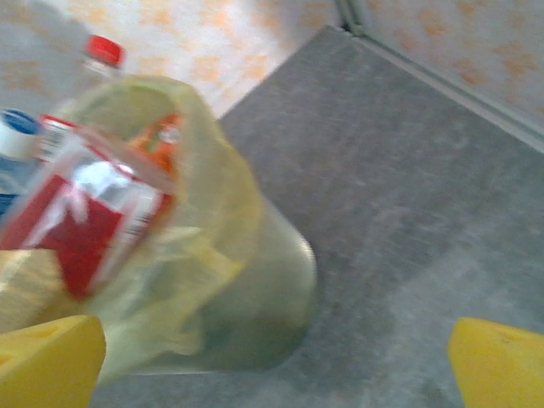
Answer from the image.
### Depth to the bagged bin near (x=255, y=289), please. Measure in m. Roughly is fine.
Around 0.31 m.

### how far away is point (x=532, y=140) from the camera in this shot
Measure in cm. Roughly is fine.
Around 40 cm.

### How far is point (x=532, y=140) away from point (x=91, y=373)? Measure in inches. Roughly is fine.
Around 19 in.

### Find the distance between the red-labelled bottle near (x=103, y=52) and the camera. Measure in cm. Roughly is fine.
Around 31 cm.

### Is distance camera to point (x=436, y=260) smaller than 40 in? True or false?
True.

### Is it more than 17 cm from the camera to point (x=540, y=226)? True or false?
True.

